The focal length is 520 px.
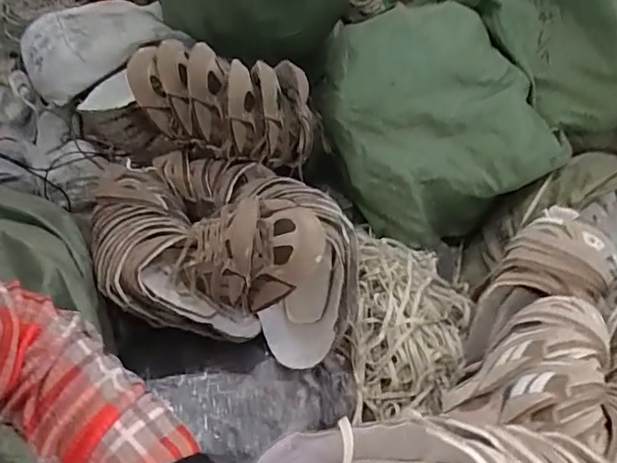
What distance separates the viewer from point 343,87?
3.473 ft

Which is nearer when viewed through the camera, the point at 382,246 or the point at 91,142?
the point at 382,246

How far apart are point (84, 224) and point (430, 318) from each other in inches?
26.19

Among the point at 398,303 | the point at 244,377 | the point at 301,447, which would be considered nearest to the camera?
the point at 301,447

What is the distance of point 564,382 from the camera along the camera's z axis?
71.7cm

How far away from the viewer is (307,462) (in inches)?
18.38

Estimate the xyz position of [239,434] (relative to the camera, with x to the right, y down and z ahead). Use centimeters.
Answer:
(-9.4, 27.6, 71.5)

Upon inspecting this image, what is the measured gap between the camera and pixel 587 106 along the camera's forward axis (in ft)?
4.200

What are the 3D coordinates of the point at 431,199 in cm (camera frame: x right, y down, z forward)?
(24.6, -6.5, 107.8)

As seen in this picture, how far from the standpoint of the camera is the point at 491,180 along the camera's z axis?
3.559ft

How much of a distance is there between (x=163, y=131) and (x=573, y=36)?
3.267ft

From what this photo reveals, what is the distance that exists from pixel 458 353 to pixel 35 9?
179.1 cm

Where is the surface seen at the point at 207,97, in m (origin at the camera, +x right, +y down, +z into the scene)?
(-0.183, -0.243, 0.936)

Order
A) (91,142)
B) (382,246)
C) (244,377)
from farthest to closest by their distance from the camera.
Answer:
(91,142) > (382,246) > (244,377)

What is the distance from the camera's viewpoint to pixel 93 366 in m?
0.303

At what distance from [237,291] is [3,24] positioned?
1.624 metres

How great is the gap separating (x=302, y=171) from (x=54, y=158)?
1.822 ft

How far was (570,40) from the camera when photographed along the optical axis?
4.207 feet

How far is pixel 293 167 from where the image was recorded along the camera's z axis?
107.4 centimetres

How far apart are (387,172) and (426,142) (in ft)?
0.322

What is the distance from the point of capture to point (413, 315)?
0.860 meters

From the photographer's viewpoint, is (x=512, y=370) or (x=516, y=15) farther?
(x=516, y=15)
